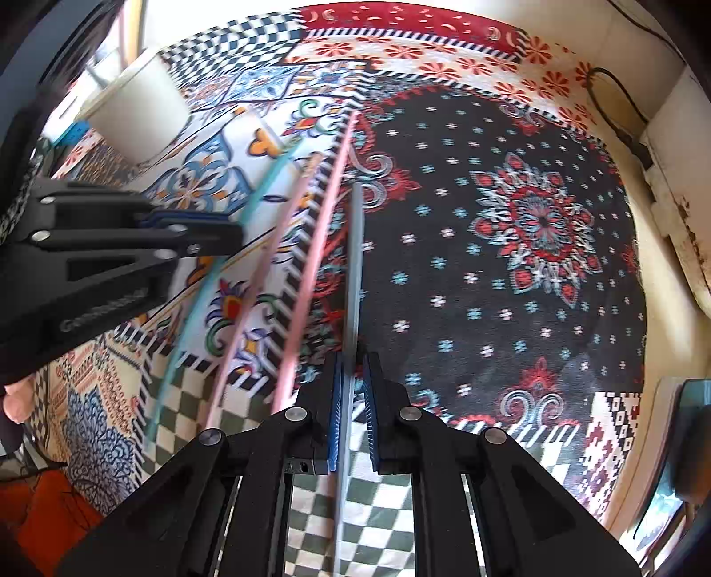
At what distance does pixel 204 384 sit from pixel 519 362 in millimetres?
170

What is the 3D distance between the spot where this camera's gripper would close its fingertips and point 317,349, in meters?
0.018

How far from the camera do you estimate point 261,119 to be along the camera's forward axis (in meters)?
0.179

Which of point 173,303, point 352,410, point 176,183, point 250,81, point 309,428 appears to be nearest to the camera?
point 309,428

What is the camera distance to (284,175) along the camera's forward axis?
160 millimetres

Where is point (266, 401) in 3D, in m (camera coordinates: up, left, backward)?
(-0.055, 0.041, -0.127)

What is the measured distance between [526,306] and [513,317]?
0.035 feet

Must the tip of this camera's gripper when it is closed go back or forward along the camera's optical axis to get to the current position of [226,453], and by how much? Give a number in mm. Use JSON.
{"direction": "back", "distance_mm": 68}

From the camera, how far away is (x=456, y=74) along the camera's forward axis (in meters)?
0.180

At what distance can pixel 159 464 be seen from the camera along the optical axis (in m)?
0.119

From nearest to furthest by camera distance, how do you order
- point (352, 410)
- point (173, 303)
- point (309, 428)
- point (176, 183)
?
point (309, 428), point (352, 410), point (173, 303), point (176, 183)

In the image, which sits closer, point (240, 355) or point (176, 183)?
point (240, 355)

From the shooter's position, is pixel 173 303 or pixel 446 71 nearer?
pixel 173 303

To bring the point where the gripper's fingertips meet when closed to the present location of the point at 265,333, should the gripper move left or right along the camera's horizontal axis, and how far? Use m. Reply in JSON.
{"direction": "left", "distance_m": 0.044}

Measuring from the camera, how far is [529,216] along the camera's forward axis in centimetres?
14.0

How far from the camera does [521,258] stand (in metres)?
0.133

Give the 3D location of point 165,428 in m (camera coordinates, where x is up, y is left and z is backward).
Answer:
(-0.083, 0.112, -0.126)

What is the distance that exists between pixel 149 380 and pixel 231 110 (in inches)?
8.88

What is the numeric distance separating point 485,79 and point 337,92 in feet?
0.484

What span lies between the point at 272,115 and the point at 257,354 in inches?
7.04

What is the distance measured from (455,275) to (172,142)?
10.21 inches

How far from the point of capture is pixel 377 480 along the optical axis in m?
0.112

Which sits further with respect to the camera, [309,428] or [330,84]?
[330,84]

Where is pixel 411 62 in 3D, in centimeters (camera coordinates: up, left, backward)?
(22.0, -6.0, -18.6)

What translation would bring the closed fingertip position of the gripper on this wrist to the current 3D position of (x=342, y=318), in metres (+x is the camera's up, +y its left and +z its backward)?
(0.024, 0.004, -0.005)

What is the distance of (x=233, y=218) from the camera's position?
156mm

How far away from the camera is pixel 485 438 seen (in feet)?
0.205
